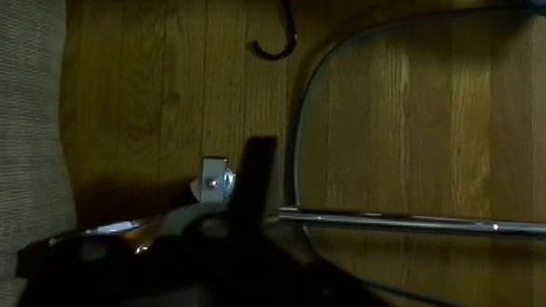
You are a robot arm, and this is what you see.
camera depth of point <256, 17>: 0.861 m
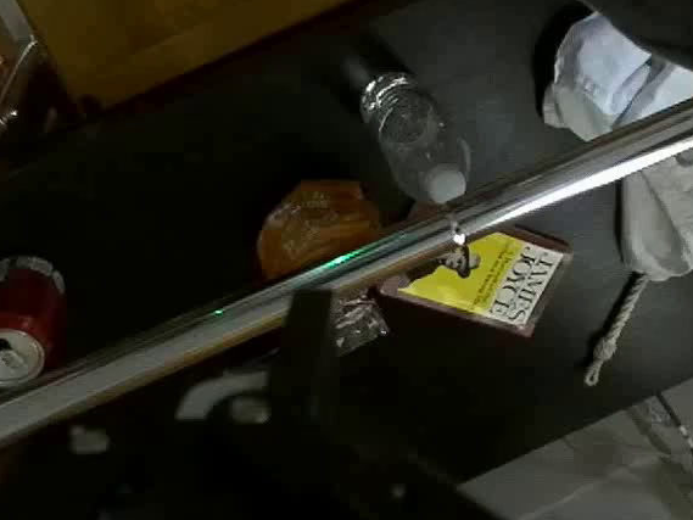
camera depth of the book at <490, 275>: 0.897 m
